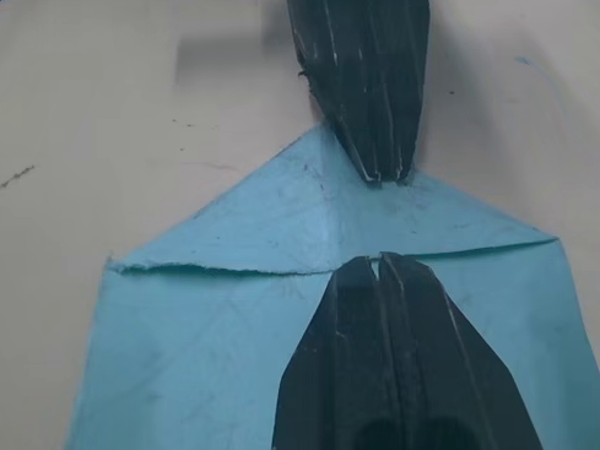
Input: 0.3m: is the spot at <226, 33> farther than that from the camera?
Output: no
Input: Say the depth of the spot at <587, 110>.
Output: It's about 13.6cm away.
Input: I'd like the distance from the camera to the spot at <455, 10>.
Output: I'd estimate 17.0cm.
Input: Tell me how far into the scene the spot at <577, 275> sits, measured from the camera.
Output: The depth is 10.3cm.
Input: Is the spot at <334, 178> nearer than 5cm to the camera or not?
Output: no
